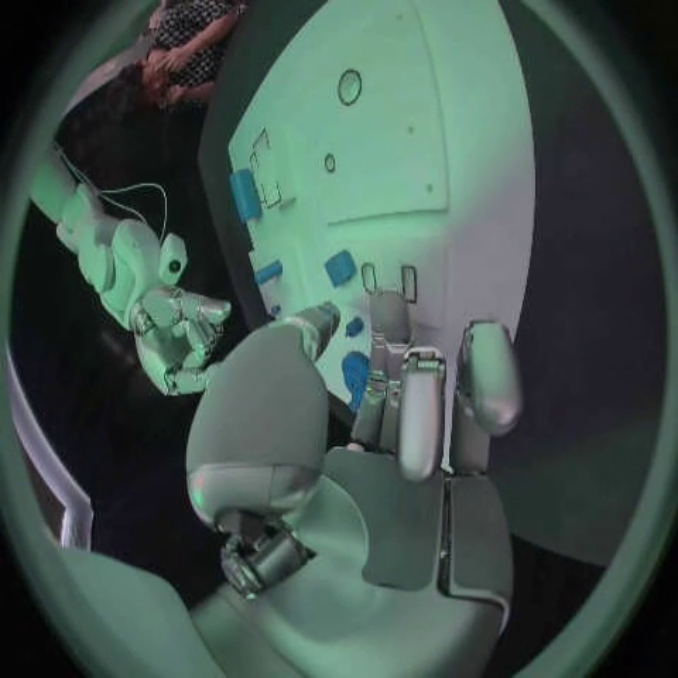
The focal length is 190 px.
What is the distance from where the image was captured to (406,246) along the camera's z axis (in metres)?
0.122

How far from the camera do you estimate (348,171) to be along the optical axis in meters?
0.122

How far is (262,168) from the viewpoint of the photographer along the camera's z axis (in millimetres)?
176

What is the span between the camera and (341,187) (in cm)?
13.3

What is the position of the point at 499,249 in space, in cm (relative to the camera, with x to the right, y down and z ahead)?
(8.9, -4.1, 8.2)

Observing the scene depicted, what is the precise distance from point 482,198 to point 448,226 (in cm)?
2.5

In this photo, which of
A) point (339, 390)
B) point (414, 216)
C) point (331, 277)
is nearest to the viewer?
point (414, 216)

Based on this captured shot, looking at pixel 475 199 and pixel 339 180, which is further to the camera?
pixel 339 180

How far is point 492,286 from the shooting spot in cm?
9.3

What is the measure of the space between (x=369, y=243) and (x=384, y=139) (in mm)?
65

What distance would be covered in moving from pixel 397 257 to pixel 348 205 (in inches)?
2.05

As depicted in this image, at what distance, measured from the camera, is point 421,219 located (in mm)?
107

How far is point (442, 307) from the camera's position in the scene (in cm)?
12.2

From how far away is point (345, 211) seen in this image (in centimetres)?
14.1

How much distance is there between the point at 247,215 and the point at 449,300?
266 mm

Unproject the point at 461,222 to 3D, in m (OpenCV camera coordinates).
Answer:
(0.070, -0.055, 0.091)

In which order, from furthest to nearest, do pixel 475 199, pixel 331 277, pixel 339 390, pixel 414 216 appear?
pixel 339 390 → pixel 331 277 → pixel 414 216 → pixel 475 199

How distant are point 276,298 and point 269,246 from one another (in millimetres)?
77

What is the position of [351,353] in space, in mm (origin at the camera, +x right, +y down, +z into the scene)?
(10, 14, 226)

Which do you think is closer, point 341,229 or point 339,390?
point 341,229

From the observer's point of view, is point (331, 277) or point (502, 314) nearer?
point (502, 314)

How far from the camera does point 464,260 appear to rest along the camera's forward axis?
10.0 cm

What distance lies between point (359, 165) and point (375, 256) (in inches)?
2.23
